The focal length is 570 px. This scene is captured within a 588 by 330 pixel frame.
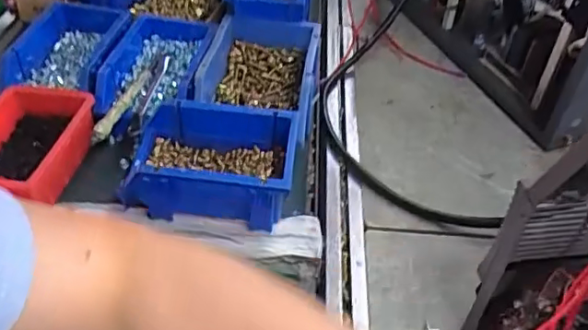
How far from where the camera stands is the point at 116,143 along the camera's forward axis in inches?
24.69

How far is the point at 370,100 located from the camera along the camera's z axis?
77.2 centimetres

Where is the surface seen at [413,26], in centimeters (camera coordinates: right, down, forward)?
(18.9, -21.9, 89.8)

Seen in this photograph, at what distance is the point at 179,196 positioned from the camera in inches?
20.49

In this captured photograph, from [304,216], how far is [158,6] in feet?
1.34

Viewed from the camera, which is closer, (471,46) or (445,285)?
(445,285)

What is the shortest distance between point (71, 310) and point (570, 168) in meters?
0.30

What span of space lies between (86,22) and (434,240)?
50.0 cm

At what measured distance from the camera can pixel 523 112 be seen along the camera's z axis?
74.1cm

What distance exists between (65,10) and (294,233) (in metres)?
0.43

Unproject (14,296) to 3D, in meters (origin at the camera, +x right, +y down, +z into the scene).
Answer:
(-0.122, 0.057, 0.247)

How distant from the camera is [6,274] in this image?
247mm

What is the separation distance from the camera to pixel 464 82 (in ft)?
2.63

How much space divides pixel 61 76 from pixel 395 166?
0.41m

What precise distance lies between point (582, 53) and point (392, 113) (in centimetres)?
23.0

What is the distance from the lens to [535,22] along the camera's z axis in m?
0.78

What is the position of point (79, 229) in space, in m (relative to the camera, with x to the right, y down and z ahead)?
(-0.113, 0.034, 0.300)

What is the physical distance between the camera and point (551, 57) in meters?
0.71

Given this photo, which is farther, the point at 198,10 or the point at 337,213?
the point at 198,10

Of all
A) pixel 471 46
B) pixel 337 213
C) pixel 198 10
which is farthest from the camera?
pixel 471 46

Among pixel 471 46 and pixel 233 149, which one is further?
pixel 471 46

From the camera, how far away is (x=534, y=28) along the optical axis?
76.1 cm

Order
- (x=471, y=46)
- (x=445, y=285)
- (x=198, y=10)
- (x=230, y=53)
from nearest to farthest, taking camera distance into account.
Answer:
(x=445, y=285) < (x=230, y=53) < (x=198, y=10) < (x=471, y=46)
